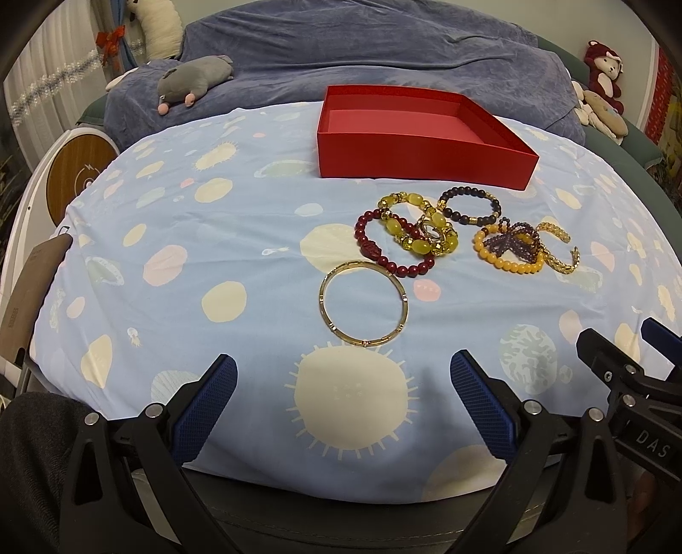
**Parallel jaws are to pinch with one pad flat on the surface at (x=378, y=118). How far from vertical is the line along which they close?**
1 degree.

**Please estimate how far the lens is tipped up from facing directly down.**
37 degrees.

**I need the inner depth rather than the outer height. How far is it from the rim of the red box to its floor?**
4.7 centimeters.

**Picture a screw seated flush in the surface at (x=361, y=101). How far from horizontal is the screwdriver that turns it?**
4 degrees.

